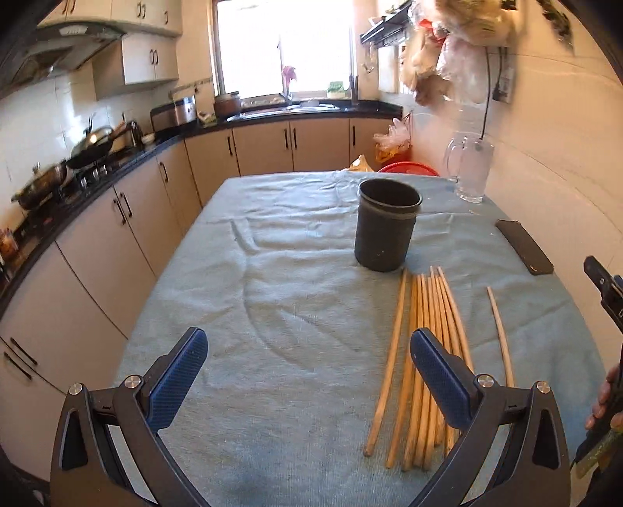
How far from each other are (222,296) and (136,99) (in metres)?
2.090

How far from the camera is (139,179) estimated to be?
3.013ft

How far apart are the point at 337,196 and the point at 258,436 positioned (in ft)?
1.450

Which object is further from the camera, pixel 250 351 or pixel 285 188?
pixel 285 188

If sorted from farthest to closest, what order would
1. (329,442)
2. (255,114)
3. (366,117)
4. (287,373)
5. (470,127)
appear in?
(255,114) → (366,117) → (470,127) → (287,373) → (329,442)

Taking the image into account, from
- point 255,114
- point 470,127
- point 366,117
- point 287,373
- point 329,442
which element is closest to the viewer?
point 329,442

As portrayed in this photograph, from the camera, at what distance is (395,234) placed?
0.273m

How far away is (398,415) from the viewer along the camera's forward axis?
0.171 m

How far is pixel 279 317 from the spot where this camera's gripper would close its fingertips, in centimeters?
14.1

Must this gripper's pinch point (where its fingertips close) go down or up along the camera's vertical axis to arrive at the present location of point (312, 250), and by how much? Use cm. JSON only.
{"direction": "up", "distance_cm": 4.8}

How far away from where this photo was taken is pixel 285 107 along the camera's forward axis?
1.557 meters

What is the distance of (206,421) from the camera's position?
0.168 metres

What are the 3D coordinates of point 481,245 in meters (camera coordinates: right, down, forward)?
(0.307, -0.025, 0.348)

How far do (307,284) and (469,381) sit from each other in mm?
246

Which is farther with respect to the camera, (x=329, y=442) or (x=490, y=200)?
(x=490, y=200)

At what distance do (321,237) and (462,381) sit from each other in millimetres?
324

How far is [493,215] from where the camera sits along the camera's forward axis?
16.98 inches

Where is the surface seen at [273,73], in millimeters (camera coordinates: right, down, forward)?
(-305, -1557, 1550)

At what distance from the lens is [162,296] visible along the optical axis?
0.287 meters

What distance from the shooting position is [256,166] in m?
1.479

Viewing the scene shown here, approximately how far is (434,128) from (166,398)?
4.059 ft

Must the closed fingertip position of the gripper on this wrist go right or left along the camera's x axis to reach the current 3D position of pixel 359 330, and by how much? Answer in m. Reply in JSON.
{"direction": "right", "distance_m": 0.054}

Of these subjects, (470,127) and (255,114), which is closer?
(470,127)

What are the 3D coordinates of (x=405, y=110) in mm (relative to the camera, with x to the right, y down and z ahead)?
(578, -901, 1166)

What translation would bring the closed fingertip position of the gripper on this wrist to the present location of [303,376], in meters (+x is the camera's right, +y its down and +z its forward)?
(-0.006, 0.076, 0.079)

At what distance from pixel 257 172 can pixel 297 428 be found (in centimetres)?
156.7

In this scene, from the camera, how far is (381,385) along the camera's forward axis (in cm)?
19.7
